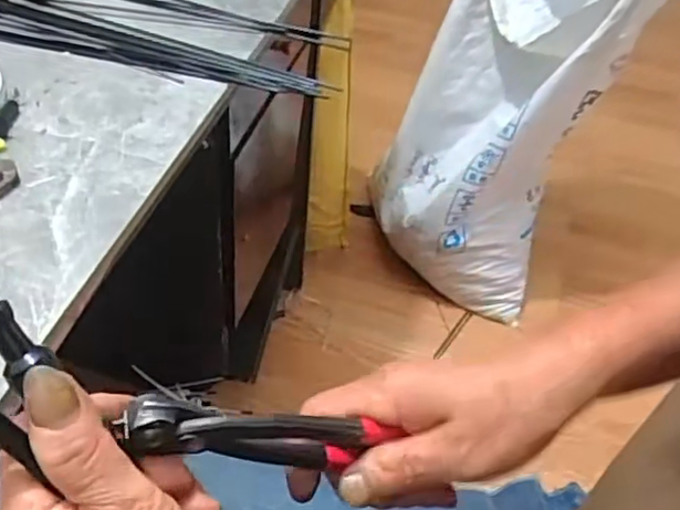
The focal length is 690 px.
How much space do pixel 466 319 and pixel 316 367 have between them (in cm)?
34.2

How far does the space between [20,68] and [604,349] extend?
0.490m

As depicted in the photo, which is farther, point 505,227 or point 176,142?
point 505,227

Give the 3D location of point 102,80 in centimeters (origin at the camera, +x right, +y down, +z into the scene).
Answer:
(-19.5, -14.2, 55.8)

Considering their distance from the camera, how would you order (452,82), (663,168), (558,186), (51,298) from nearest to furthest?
(51,298)
(452,82)
(558,186)
(663,168)

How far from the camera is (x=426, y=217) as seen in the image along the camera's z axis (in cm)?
131.1

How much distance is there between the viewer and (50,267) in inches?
16.51

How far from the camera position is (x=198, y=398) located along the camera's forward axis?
1.168 m

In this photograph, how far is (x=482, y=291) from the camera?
143.7cm

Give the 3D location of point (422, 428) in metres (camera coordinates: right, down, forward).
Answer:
(0.036, 0.077, 0.306)

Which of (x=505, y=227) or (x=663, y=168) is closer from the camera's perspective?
(x=505, y=227)

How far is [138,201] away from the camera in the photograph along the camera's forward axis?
0.467 metres

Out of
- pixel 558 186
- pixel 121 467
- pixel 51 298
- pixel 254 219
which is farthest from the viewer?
pixel 558 186

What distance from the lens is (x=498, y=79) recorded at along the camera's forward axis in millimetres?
1314

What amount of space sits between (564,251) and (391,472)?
1.400 meters

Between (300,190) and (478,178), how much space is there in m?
0.314

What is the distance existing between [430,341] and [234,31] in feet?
2.977

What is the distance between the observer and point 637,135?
6.977 ft

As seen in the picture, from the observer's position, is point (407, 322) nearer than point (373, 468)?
No

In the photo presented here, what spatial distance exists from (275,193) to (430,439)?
1358 millimetres

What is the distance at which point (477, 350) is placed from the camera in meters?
1.417

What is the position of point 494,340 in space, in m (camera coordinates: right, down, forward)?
(0.315, 0.177, 1.439)

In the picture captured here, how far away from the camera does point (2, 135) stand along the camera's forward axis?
1.632ft
